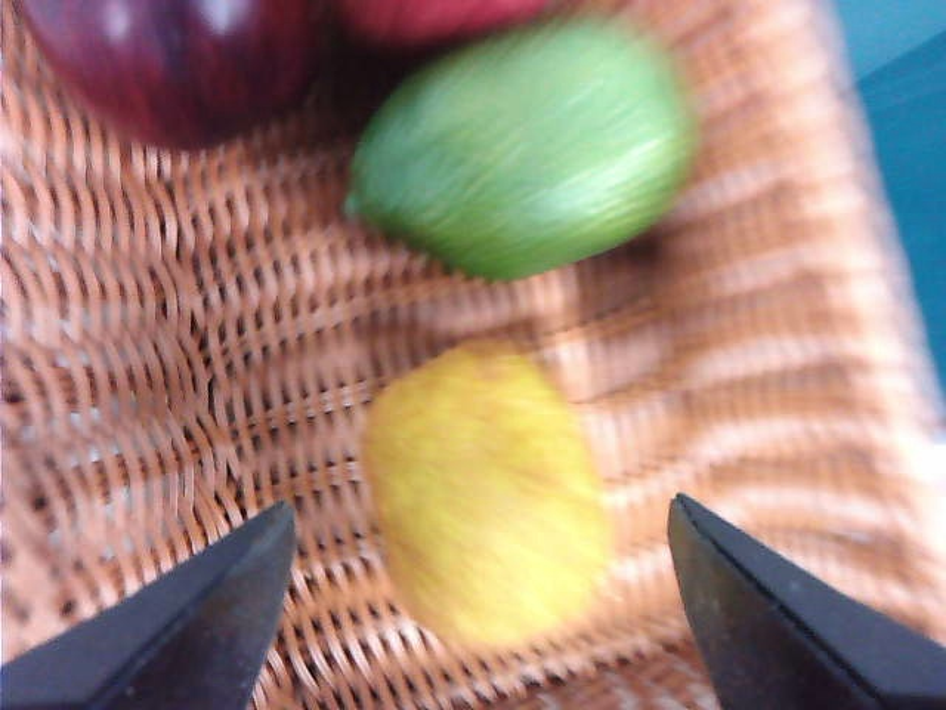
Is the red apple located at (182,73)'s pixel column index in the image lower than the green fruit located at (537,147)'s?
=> yes
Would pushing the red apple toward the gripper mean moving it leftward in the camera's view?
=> no
